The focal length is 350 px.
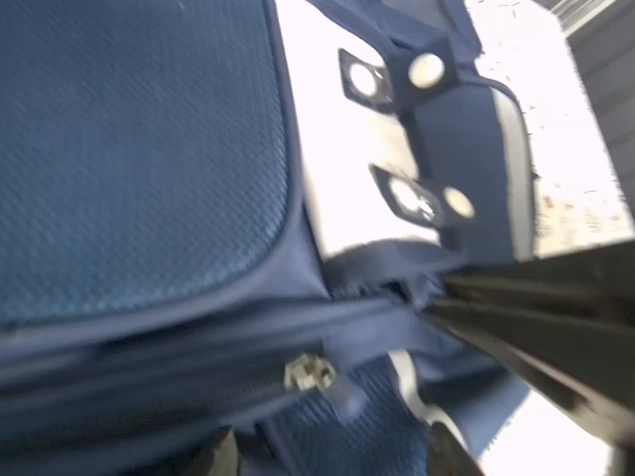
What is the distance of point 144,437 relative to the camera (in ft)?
0.305

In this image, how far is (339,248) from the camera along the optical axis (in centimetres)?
11.2

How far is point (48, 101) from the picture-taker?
0.083m

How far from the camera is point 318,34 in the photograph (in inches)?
5.64

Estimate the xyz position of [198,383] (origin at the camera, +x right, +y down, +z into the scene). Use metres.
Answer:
(-0.034, 0.039, 0.100)

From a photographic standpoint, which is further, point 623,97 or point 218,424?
point 623,97

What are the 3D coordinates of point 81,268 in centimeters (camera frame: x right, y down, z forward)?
(-4.9, 0.6, 7.5)

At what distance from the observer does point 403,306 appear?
0.430 ft

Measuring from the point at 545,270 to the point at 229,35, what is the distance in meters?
0.125

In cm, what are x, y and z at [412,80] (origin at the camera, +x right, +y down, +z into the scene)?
(4.4, -6.8, 16.0)

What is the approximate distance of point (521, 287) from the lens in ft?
0.379

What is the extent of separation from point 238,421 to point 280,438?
0.056 feet

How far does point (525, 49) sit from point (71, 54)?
542 mm

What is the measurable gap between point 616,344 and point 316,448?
0.094 metres

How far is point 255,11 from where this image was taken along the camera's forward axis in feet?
0.394

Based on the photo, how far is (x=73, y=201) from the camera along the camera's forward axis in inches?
3.08

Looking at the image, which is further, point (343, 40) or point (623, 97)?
point (623, 97)

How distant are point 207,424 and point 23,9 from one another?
0.360 feet

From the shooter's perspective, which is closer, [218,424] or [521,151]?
[218,424]

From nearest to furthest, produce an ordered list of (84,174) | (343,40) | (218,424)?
(84,174), (218,424), (343,40)

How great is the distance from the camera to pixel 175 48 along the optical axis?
10.3 centimetres

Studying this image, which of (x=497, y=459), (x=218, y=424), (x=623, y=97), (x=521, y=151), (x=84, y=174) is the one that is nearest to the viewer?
(x=84, y=174)

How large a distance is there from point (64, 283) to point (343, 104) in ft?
0.350
